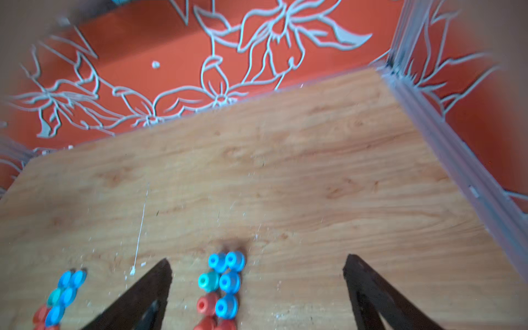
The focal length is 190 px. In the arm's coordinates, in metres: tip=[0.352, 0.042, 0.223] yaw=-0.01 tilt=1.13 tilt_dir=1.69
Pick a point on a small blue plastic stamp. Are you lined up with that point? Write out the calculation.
Small blue plastic stamp: pixel (226, 308)
Spot straight below the gripper: (298, 295)
Error right in the picture ≈ -0.090 m
Error up in the picture ≈ -0.015 m
Picture right, in the arm's axes = (cos(yaw), sin(yaw)) = (cos(-0.01), sin(-0.01)) = (1.000, -0.010)
Picture up, in the arm's axes = (-sin(yaw), cos(yaw)) = (0.010, 1.000)
Move = error right × picture right + error up × picture up = -0.090 × (1.000, -0.010) + (-0.015) × (0.010, 1.000) = (-0.090, -0.014) m
Goal = tip + move = (0.352, 0.042) + (-0.090, -0.014) = (0.262, 0.028) m
Distance to move = √((-0.090)² + (-0.014)²) = 0.091 m
Lined up (within 0.02 m)? 0.091 ≥ 0.02, so no
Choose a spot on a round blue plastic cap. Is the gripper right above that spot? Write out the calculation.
Round blue plastic cap: pixel (235, 259)
Spot straight below the gripper: (298, 295)
Error right in the picture ≈ -0.081 m
Error up in the picture ≈ 0.039 m
Picture right, in the arm's axes = (cos(yaw), sin(yaw)) = (cos(-0.01), sin(-0.01)) = (1.000, -0.010)
Picture up, in the arm's axes = (-sin(yaw), cos(yaw)) = (0.010, 1.000)
Move = error right × picture right + error up × picture up = -0.081 × (1.000, -0.010) + 0.039 × (0.010, 1.000) = (-0.081, 0.040) m
Goal = tip + move = (0.352, 0.042) + (-0.081, 0.040) = (0.271, 0.082) m
Distance to move = √((-0.081)² + 0.040²) = 0.090 m
Lined up (within 0.02 m)? 0.090 ≥ 0.02, so no
